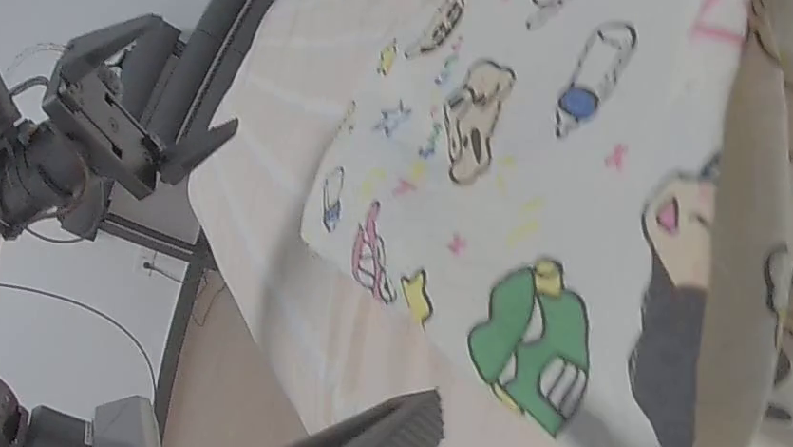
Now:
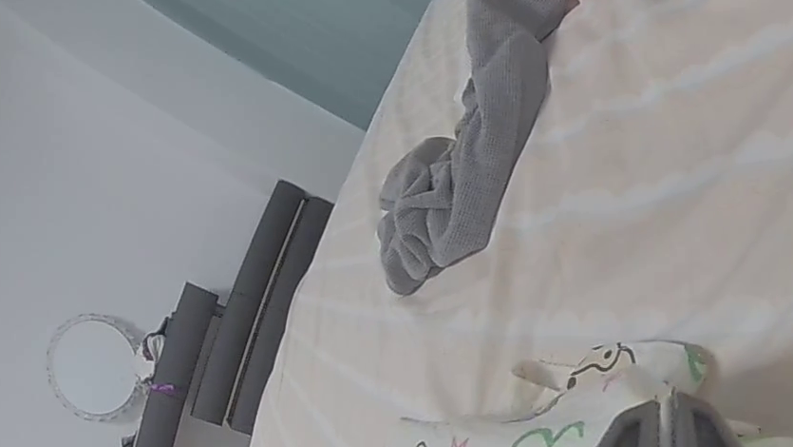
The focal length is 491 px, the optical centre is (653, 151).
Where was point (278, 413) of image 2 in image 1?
[236, 111]
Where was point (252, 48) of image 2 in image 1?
out of view
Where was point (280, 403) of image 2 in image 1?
[239, 102]
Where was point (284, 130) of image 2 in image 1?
out of view
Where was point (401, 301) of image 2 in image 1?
out of view
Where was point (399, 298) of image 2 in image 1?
out of view
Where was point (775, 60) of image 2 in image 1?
out of view
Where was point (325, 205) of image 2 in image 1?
out of view
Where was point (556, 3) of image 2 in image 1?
out of view
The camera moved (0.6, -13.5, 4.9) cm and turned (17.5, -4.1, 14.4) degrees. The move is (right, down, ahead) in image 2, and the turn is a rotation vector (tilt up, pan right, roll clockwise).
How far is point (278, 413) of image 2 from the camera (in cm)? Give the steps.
In image 1: (236, 111)
Lens distortion: too large to triangulate
Depth ≈ 69.6 cm
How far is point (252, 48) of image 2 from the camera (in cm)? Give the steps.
In image 1: out of view, so can't triangulate
Depth ≈ 192.6 cm
